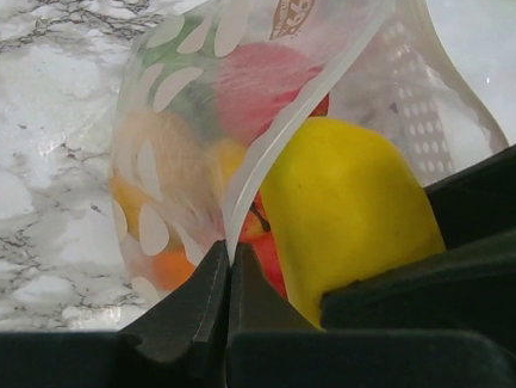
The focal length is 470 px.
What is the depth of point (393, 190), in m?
0.153
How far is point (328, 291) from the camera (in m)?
0.146
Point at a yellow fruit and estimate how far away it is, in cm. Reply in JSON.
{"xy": [350, 216], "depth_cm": 14.4}
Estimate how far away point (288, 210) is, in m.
0.153
